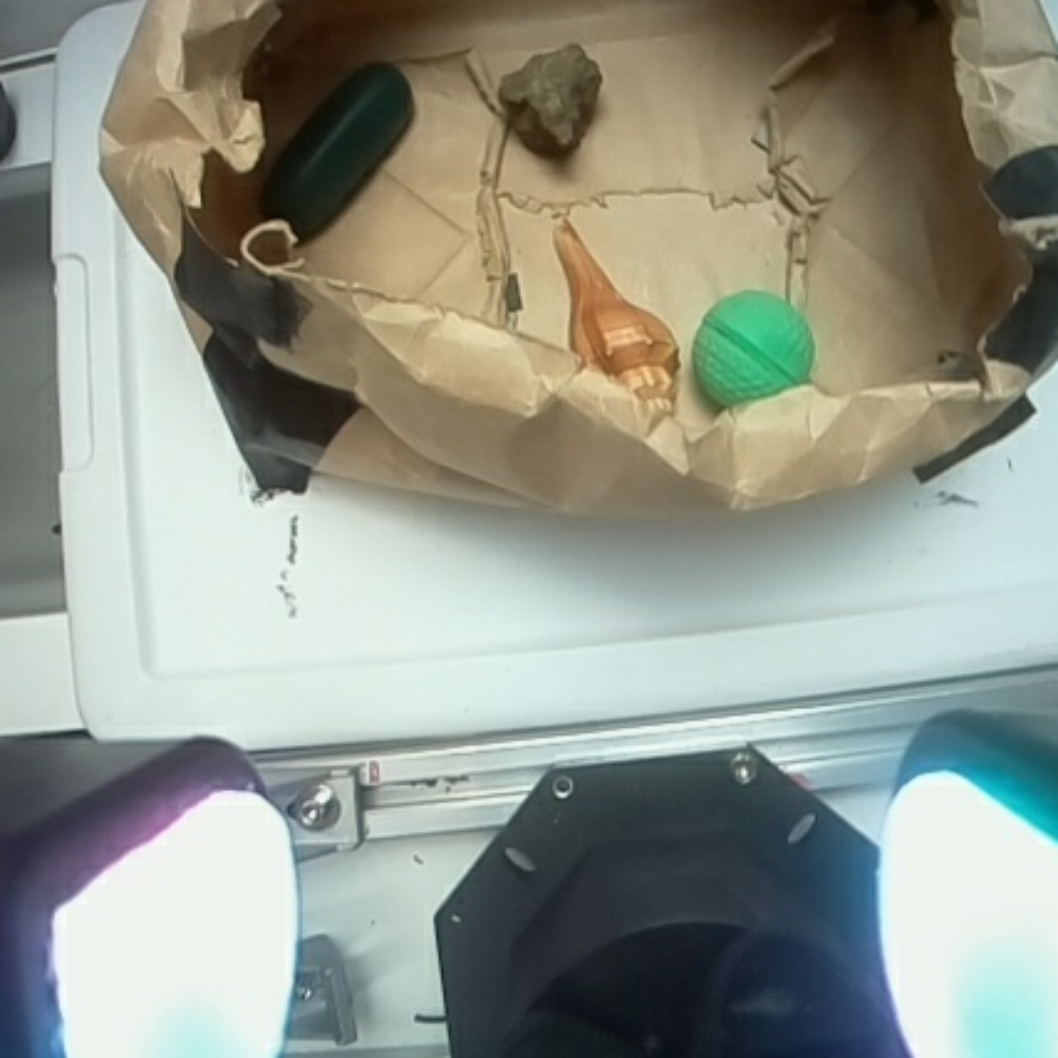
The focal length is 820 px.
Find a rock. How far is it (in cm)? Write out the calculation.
Pixel: (548, 97)
Opposite edges: (514, 130), (597, 72)
Size in pixels = sqrt((597 - 514)**2 + (130 - 72)**2) = 101 px
True size ~ 3.5 cm
Depth = focal length * true size / size in pixels = 820 * 3.5 / 101 = 28.4 cm
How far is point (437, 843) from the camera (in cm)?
28.6
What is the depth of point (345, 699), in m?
0.291
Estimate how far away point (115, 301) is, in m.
0.307
